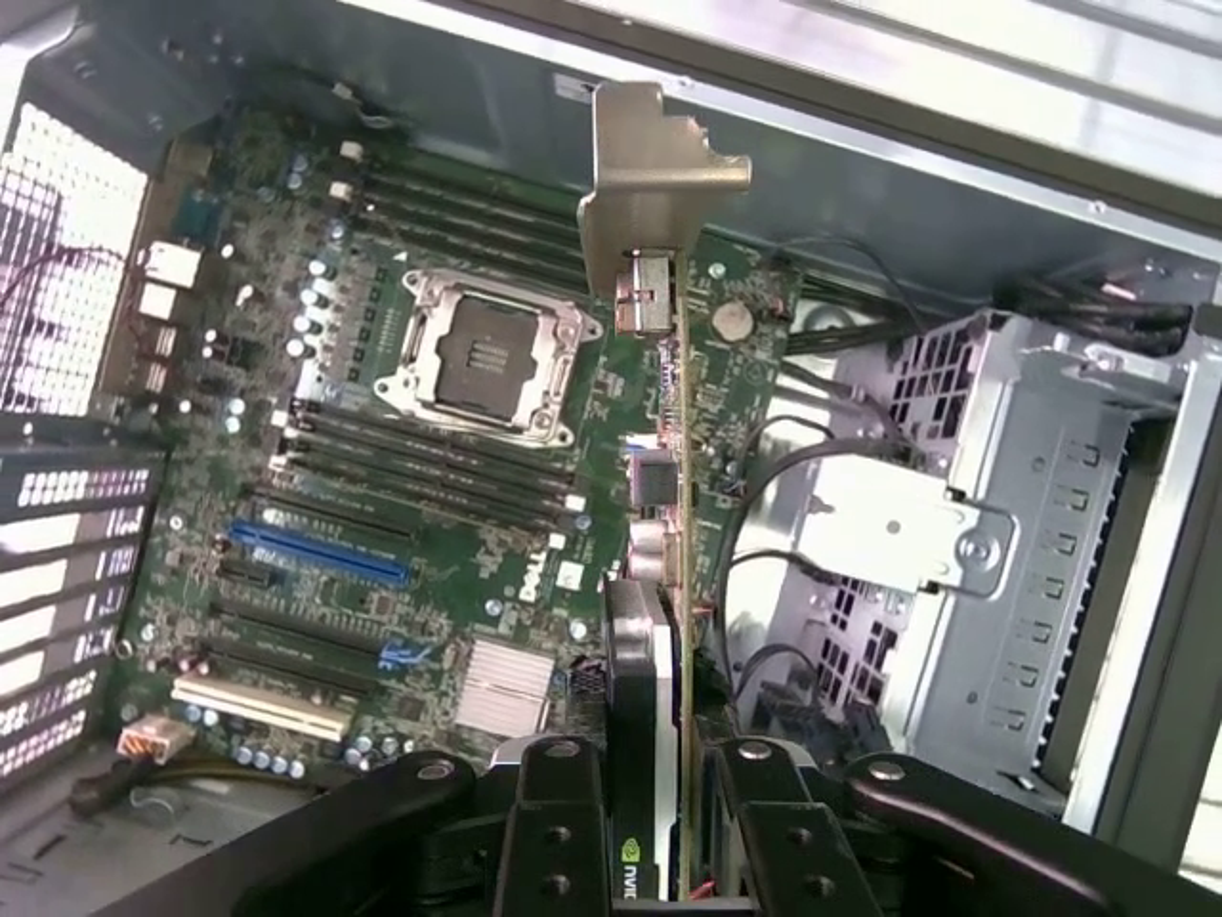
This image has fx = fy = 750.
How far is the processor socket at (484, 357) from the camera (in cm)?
37.5
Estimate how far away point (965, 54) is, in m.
0.406
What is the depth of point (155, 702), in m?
0.379
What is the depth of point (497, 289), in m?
0.377
